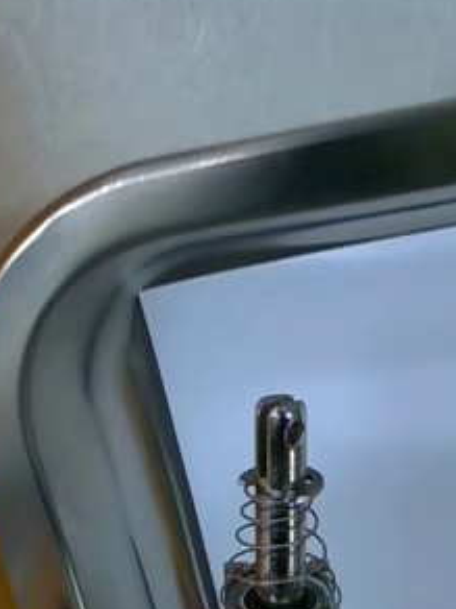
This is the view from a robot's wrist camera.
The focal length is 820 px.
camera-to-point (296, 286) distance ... 146 mm
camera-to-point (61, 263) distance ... 120 mm
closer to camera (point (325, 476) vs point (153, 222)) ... point (153, 222)
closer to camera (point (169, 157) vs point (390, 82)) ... point (169, 157)
